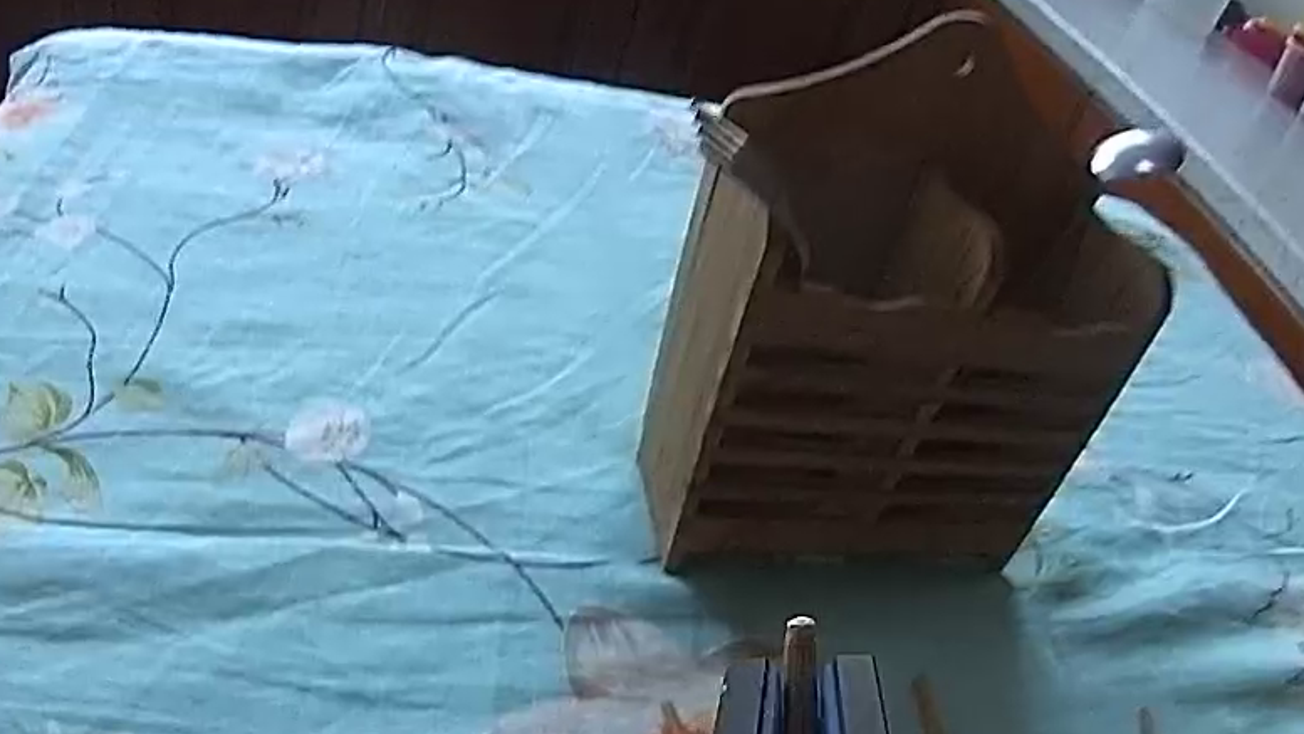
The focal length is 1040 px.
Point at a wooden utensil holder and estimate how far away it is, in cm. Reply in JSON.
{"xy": [823, 415], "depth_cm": 31.7}
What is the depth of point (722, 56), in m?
1.33
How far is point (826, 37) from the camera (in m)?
1.34
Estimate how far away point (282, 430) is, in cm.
33.1
